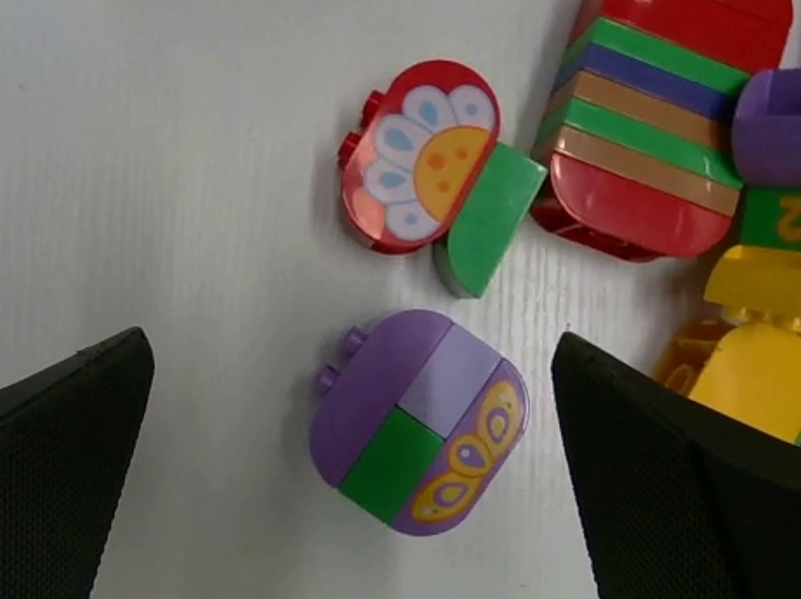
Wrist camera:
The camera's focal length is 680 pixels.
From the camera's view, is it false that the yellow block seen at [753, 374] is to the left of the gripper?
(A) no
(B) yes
B
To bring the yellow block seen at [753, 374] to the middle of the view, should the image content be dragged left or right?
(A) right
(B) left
B
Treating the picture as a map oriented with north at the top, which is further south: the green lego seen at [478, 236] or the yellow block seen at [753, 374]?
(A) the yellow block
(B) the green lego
A
